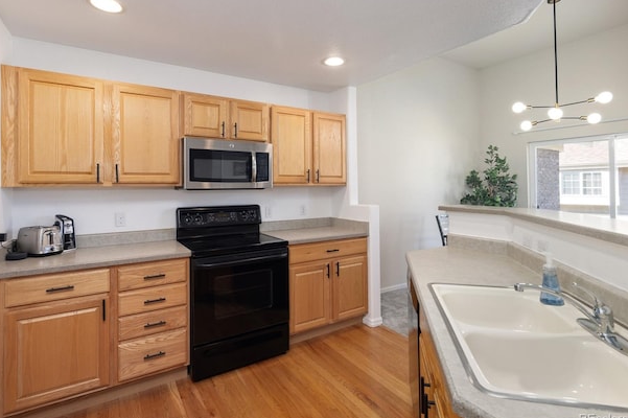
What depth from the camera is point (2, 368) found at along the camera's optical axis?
1.77m

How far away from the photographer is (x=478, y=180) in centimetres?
476

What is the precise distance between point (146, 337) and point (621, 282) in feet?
7.95

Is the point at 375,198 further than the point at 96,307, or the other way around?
the point at 375,198

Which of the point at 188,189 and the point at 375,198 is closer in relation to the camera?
the point at 188,189

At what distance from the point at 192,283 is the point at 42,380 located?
0.92m

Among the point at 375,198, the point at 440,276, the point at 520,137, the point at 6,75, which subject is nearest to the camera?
the point at 440,276

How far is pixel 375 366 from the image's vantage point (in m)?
2.50

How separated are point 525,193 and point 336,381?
419 centimetres

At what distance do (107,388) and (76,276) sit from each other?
74cm

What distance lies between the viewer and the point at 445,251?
7.19 ft

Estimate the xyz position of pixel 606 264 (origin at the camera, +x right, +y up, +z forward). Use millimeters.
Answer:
(1013, -193, 1157)

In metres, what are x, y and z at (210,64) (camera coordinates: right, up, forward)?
(-0.87, 1.21, 2.76)

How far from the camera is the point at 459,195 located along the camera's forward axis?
16.7ft

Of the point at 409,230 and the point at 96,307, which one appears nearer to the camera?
the point at 96,307

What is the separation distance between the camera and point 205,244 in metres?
2.59

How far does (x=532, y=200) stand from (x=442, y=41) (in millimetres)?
3556

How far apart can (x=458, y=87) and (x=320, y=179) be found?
320 cm

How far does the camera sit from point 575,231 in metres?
1.32

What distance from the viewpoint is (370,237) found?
3.23 m

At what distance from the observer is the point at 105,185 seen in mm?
2278

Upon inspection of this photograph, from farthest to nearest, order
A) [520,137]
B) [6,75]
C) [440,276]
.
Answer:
[520,137] → [6,75] → [440,276]

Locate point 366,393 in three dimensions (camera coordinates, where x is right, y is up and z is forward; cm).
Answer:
(34, -120, 218)
